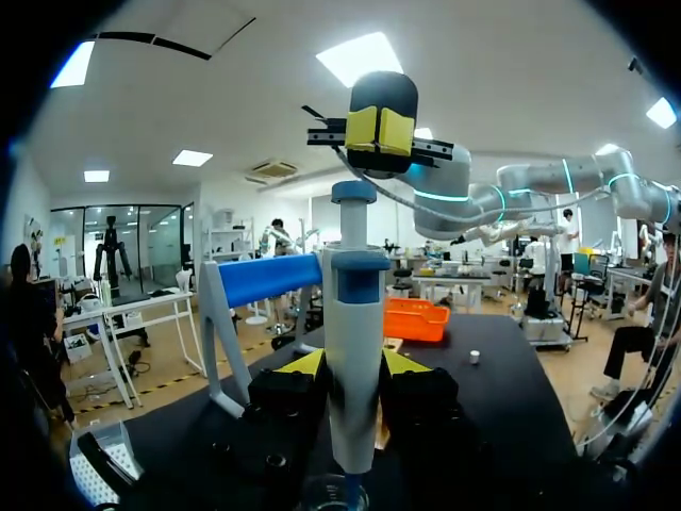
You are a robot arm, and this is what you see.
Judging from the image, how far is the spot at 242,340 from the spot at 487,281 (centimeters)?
Straight line: 259.3 centimeters.
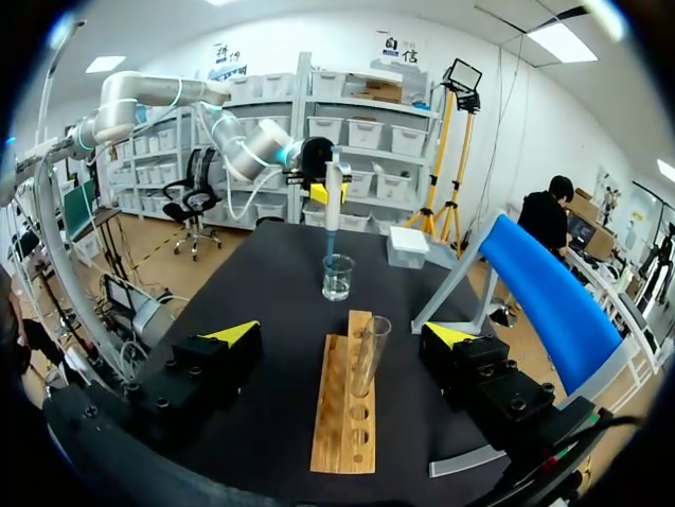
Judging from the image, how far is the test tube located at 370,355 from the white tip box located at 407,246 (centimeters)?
Straight line: 45.0 centimeters.
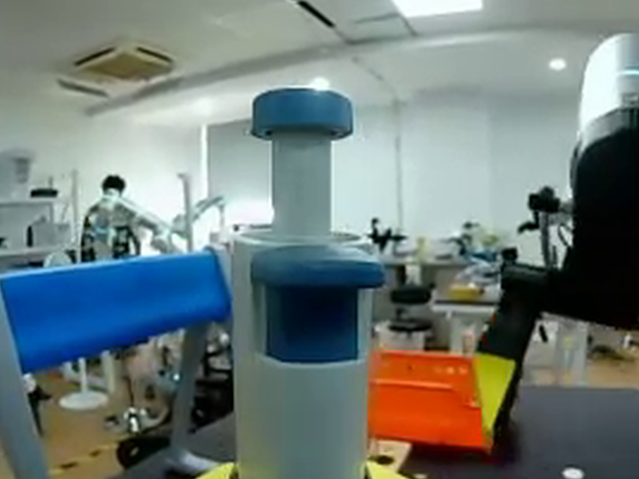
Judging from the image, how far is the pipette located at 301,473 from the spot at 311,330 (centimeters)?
Straight line: 2.9 centimeters.
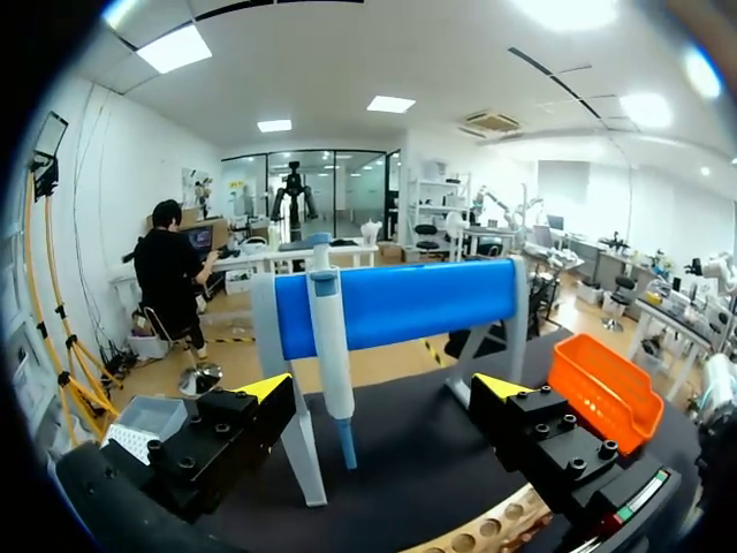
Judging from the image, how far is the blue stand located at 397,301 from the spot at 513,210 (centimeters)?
Straight line: 279.9 centimeters.
